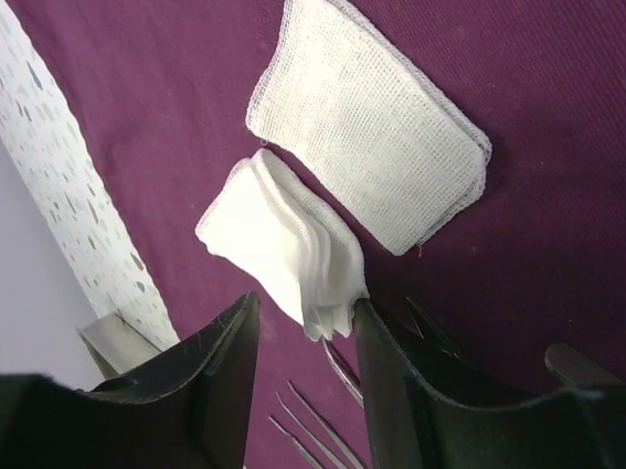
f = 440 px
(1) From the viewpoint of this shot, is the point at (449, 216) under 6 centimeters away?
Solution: nope
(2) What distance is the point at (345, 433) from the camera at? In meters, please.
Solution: Looks like 0.212 meters.
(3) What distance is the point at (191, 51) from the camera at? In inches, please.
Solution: It's about 6.2 inches away.
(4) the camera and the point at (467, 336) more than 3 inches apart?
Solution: yep
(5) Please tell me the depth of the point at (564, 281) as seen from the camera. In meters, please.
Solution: 0.094 meters, roughly.
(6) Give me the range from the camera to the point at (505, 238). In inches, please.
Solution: 3.9 inches, roughly.
